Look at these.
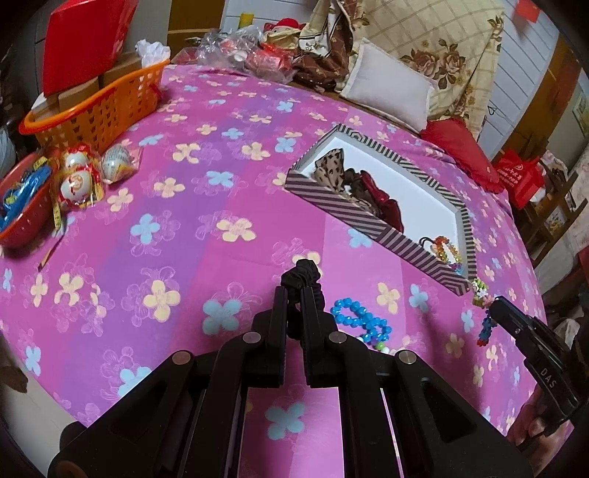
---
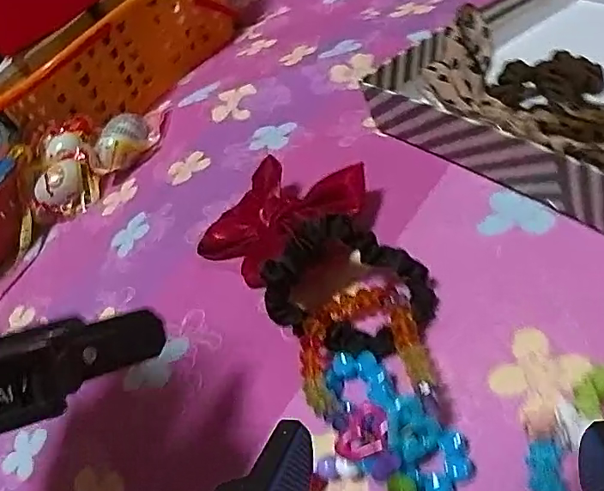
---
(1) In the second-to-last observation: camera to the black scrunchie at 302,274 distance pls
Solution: That's 0.138 meters.
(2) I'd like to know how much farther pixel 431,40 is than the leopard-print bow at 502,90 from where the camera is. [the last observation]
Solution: Just about 0.045 meters.
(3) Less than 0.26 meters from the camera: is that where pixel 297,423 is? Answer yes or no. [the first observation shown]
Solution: Yes
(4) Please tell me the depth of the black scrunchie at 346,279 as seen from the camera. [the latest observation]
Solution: Estimated at 0.230 meters.
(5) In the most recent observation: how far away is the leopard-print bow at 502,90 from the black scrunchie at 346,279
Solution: approx 0.140 meters
